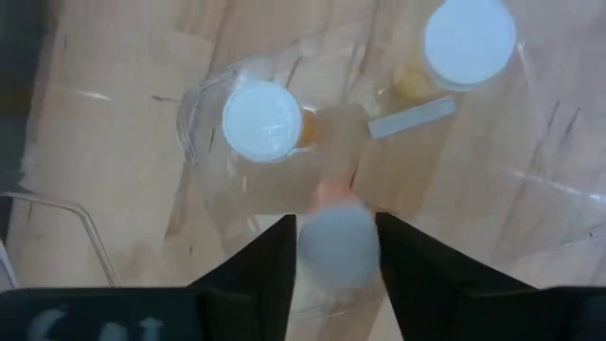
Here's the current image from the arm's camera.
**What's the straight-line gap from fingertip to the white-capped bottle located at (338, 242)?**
16 mm

